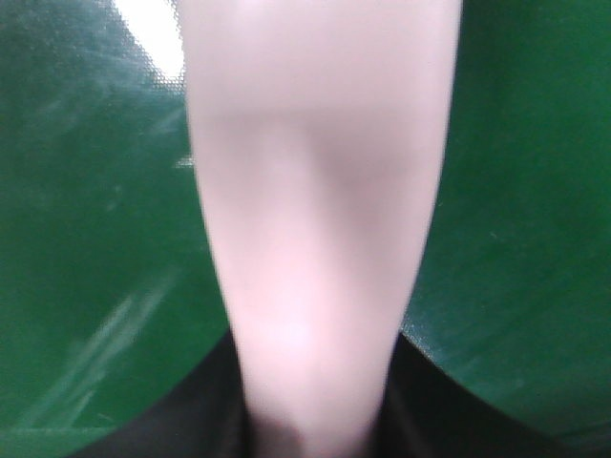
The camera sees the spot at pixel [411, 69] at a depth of 7 centimetres.
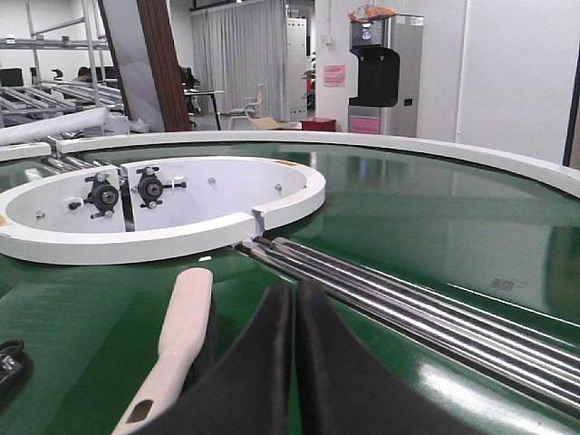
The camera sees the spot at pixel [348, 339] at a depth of 9 centimetres.
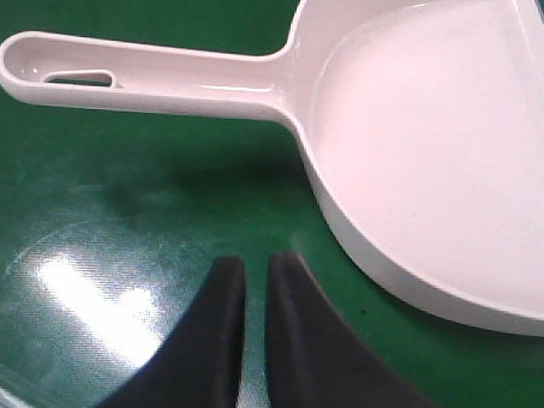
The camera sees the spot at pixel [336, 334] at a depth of 9 centimetres.
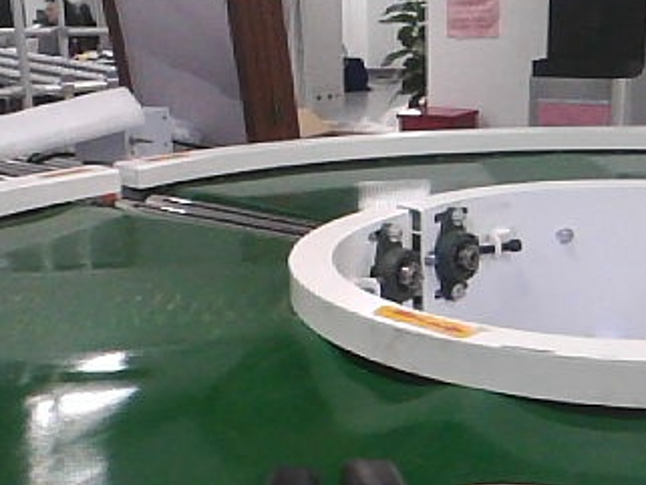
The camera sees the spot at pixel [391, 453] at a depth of 57 centimetres.
